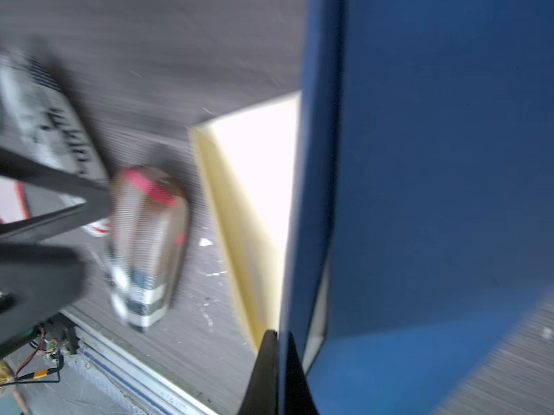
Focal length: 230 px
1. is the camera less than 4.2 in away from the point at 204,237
no
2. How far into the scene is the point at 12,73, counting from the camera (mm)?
roughly 190 mm
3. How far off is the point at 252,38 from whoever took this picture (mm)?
roughly 131 mm
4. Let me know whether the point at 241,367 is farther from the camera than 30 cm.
no
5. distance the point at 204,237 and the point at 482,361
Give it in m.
roughly 0.198 m
